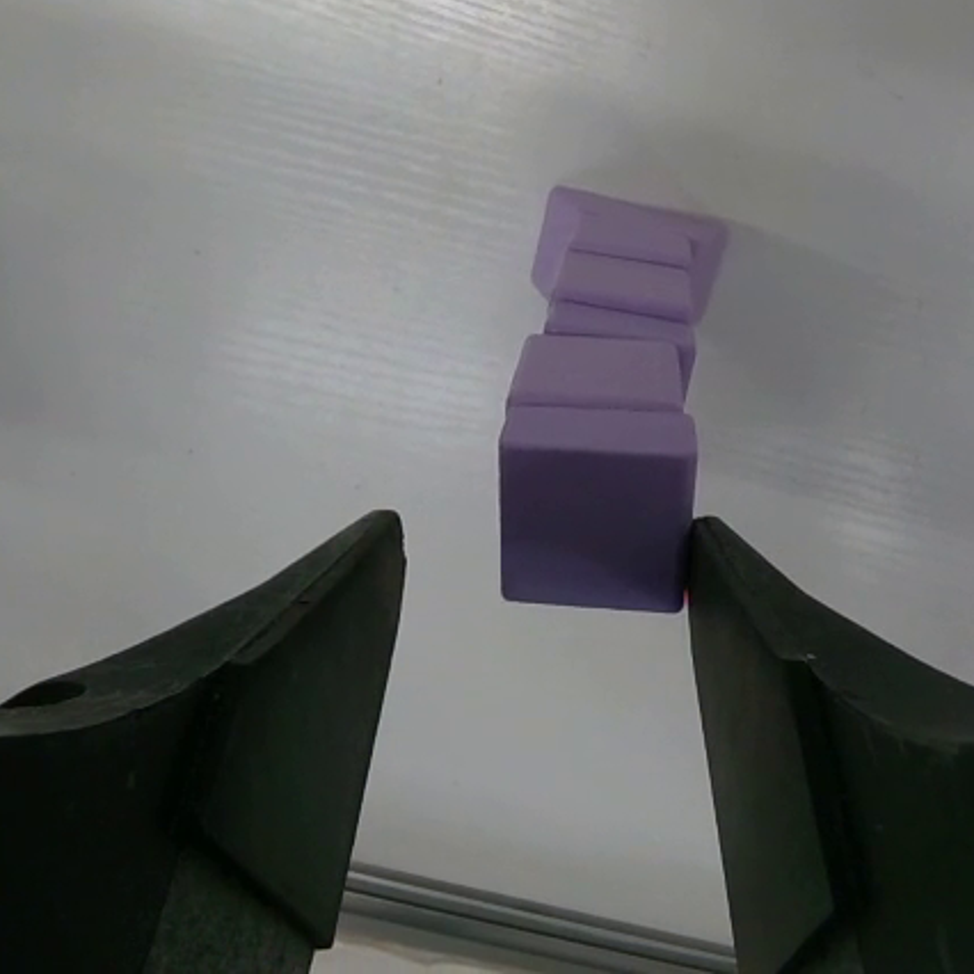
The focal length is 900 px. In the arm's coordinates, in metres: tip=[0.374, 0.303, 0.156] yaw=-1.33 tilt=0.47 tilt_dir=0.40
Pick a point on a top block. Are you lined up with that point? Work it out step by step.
Top block: at (597, 506)
Going straight down, the gripper lands at: (540, 533)
Gap right in the picture ≈ 0.010 m
Gap up in the picture ≈ 0.009 m
Picture right, in the arm's axes = (cos(yaw), sin(yaw)) = (cos(-1.33), sin(-1.33)) = (0.238, -0.971)
Picture up, in the arm's axes = (-sin(yaw), cos(yaw)) = (0.971, 0.238)
Move = gap right × picture right + gap up × picture up = 0.010 × (0.238, -0.971) + 0.009 × (0.971, 0.238) = (0.011, -0.008) m
Target = tip + move = (0.374, 0.303) + (0.011, -0.008) = (0.385, 0.295) m
Length of the move = √(0.011² + (-0.008)²) = 0.014 m
Lined up (within 0.02 m)? 0.014 < 0.02, so yes
